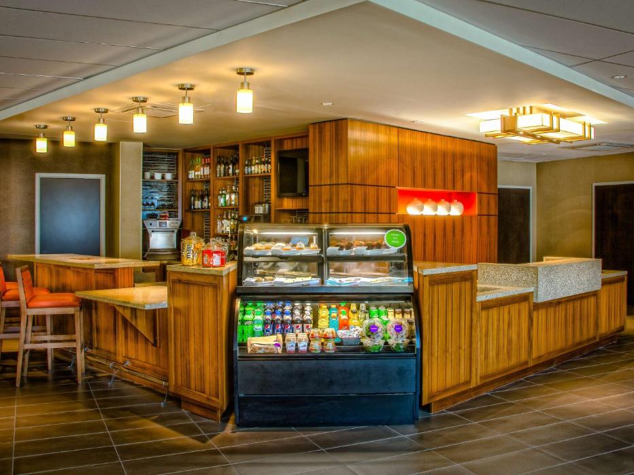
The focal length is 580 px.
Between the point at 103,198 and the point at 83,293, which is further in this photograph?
the point at 103,198

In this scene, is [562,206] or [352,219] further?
[562,206]

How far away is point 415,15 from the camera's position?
137 inches

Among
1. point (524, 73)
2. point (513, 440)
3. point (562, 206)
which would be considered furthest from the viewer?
point (562, 206)

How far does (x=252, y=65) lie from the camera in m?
4.57

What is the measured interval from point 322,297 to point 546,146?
6862 millimetres

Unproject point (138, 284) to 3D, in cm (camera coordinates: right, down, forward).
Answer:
(-204, 54, 660)

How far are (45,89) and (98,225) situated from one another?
3894 mm

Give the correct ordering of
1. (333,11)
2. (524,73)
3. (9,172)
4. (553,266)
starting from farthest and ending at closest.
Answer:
1. (9,172)
2. (553,266)
3. (524,73)
4. (333,11)

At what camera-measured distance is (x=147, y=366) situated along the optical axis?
5.27 meters

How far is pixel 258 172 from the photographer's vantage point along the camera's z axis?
846 cm

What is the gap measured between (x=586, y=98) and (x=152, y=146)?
21.3ft

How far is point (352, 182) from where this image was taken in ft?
23.1

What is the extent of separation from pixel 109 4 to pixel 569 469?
3.98 m

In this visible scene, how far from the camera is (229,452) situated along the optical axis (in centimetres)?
376

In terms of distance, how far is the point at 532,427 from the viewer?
4316mm

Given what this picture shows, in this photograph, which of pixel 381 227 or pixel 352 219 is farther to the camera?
pixel 352 219

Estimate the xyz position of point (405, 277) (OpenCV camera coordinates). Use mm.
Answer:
(687, 310, 4478)

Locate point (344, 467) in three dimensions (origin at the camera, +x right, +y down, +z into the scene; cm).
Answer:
(17, 141, 355)

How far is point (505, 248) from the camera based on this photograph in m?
12.3

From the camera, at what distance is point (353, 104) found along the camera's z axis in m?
6.14

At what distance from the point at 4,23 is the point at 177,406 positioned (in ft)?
10.2

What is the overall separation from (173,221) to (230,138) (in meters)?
1.86
